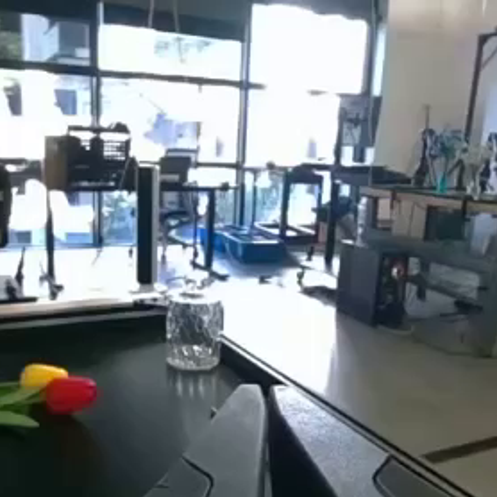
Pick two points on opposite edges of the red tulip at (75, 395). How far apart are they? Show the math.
Actual size ~ 4.8 cm
Opposite edges: (43, 395), (97, 395)
Size in pixels = 97 - 43 = 54 px
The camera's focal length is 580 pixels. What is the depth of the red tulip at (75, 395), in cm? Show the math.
Distance = focal length * actual size / size in pixels = 580 * 4.8 / 54 = 51.6 cm
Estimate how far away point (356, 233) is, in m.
4.109
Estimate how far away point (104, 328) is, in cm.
78.4
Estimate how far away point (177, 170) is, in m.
4.440
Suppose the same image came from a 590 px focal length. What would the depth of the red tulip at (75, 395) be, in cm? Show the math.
Distance = focal length * actual size / size in pixels = 590 * 4.8 / 54 = 52.4 cm
